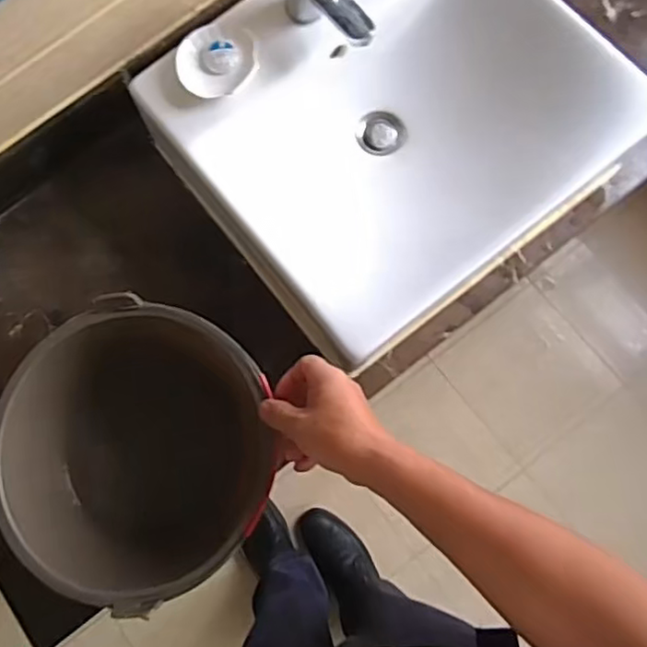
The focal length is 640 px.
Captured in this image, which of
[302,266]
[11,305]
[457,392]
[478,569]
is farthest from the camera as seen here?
[457,392]

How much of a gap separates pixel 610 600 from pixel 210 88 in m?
0.61

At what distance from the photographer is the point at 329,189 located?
0.81m

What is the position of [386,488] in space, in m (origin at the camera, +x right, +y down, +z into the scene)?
(0.049, 0.133, 0.538)

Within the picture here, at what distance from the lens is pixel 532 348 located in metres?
1.44

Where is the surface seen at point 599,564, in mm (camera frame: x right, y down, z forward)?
(178, 156, 452)

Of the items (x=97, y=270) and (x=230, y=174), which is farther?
(x=97, y=270)

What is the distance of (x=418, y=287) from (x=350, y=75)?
0.28m

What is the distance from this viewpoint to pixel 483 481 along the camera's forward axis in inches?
54.72

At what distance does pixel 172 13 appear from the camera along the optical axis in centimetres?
74.4

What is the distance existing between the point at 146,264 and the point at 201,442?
0.27 metres

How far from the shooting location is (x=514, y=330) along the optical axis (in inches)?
56.69

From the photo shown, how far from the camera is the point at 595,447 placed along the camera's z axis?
4.678 ft

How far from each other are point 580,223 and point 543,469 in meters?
0.76

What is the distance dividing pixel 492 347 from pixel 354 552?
0.53 m

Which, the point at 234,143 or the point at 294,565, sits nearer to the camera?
the point at 234,143

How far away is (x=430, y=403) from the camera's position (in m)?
1.41

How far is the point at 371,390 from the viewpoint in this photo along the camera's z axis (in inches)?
31.32

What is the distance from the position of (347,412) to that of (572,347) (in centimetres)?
105.2

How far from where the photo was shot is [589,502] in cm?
141.2

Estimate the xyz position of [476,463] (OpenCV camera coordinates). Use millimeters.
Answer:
(314, 287, 1395)

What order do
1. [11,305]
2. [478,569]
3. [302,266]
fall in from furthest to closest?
1. [11,305]
2. [302,266]
3. [478,569]

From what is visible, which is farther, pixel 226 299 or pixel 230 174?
pixel 226 299
